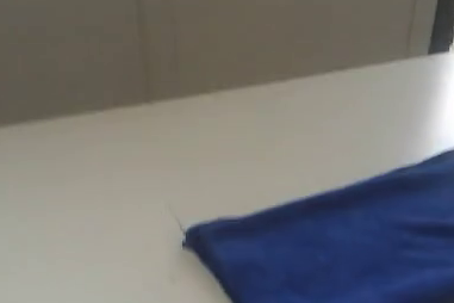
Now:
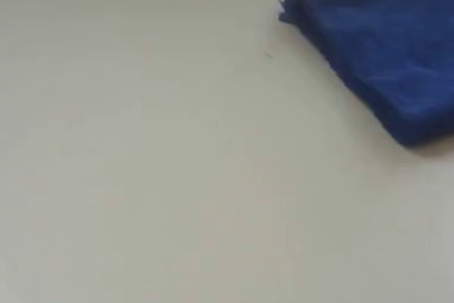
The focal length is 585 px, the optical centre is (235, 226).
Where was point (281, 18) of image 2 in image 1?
[183, 246]
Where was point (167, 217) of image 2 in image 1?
out of view
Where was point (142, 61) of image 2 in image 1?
[59, 285]
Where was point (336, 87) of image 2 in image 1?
out of view
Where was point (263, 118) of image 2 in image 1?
out of view
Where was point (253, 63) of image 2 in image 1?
[158, 288]
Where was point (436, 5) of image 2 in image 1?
[309, 240]
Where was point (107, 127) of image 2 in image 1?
out of view
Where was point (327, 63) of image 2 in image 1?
[221, 289]
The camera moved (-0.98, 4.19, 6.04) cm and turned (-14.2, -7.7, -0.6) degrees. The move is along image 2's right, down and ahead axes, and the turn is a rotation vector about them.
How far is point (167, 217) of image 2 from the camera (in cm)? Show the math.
Same point in image 1: out of view, so can't triangulate
Depth: about 29.5 cm
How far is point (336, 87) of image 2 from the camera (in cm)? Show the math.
Same point in image 1: out of view, so can't triangulate
Depth: about 35.7 cm
